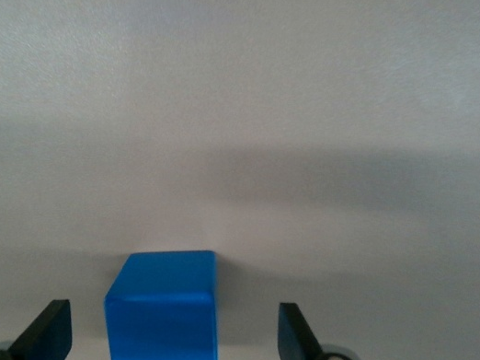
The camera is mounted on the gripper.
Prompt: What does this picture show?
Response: A blue cube sits on a plain greyish surface between the dark tips of a gripper.

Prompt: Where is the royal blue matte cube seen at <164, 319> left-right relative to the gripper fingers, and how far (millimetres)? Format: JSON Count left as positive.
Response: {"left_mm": 6}

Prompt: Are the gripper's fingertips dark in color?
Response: Yes, the gripper's fingertips are black.

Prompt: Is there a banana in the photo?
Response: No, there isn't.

